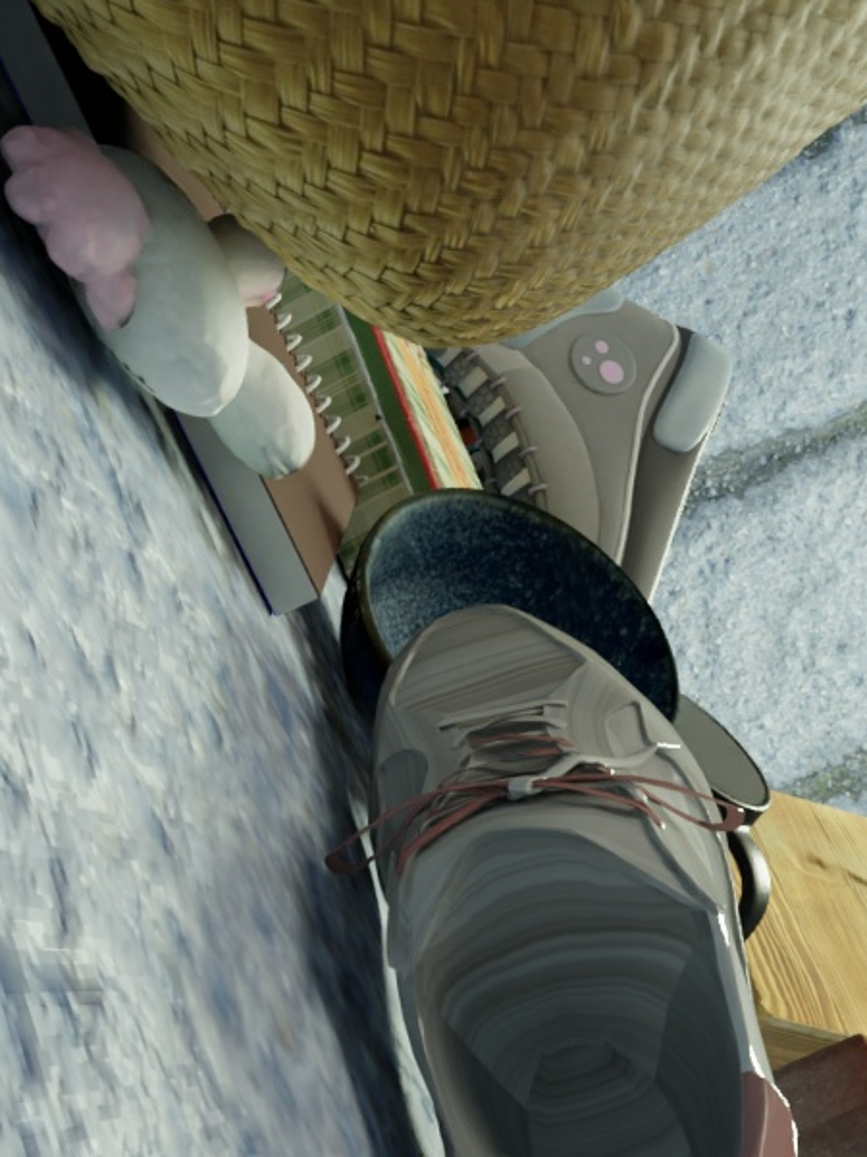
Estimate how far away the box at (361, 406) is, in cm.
72.9
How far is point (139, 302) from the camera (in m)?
0.408
